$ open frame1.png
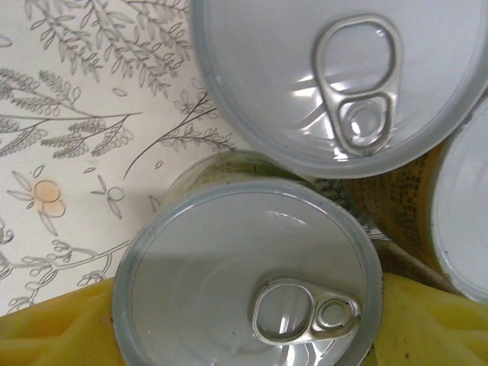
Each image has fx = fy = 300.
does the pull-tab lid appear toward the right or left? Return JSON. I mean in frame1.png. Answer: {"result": "right"}
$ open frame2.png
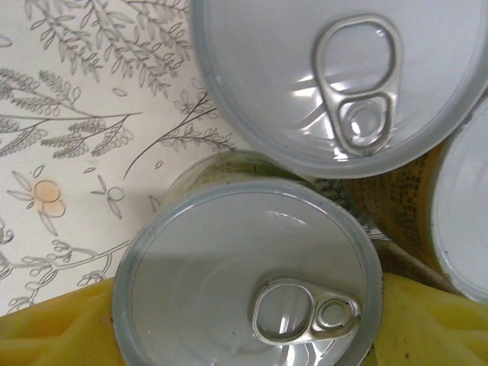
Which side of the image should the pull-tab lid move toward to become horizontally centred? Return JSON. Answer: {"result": "left"}
